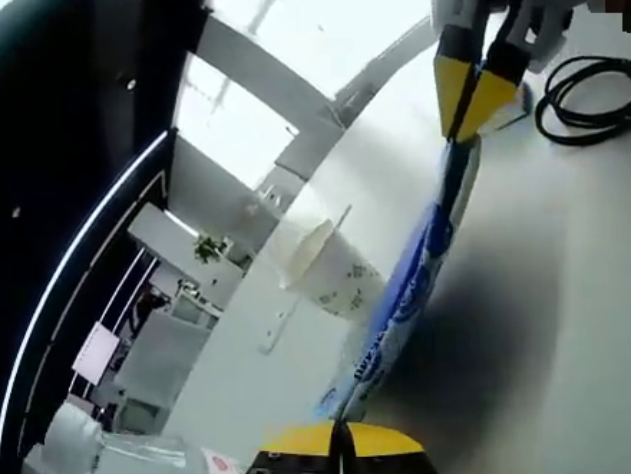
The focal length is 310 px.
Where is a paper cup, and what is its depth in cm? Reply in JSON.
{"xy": [330, 275], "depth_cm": 24.0}
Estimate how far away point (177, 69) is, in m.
2.685
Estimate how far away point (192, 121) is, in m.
3.638
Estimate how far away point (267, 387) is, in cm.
36.7
